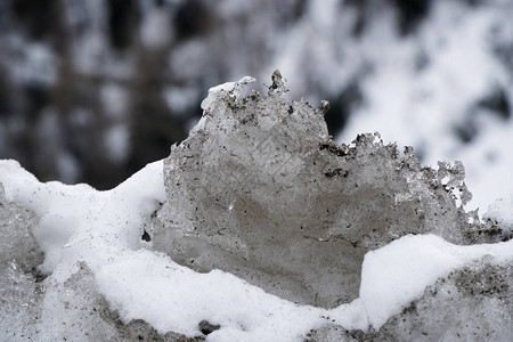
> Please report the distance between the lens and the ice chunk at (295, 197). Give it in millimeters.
1047 millimeters from the camera.
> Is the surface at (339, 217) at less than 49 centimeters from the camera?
No.
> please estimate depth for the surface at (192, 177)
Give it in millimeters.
It's 1060 millimeters away.
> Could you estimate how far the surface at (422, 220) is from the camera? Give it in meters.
The surface at (422, 220) sits about 1.024 meters away.
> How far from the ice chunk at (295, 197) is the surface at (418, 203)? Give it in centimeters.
Looks like 15.2 centimeters.
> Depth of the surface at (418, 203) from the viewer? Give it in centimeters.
Somewhere near 102.6 centimeters.
